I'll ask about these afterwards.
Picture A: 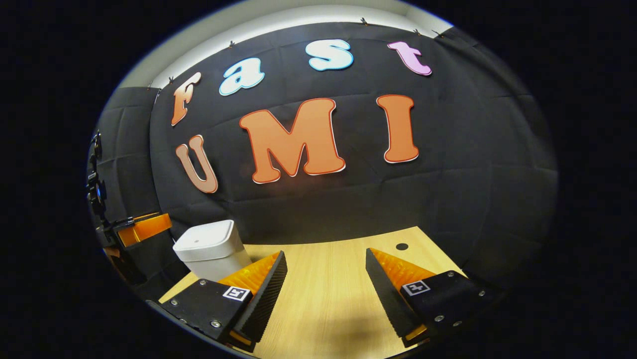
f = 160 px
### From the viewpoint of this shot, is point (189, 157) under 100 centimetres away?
Yes

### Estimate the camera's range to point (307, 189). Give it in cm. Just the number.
49.6

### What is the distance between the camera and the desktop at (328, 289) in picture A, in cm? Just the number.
33.6

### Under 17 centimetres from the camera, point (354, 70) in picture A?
No

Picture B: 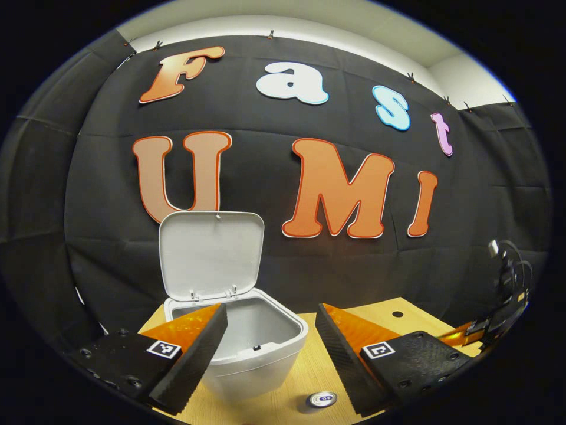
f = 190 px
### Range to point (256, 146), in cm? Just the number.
51.1

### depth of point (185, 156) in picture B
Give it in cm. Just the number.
48.0

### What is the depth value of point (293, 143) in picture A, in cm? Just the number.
44.9

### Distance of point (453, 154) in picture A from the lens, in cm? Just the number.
42.0

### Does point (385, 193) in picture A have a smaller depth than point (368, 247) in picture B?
Yes

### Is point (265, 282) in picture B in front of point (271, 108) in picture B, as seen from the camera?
No

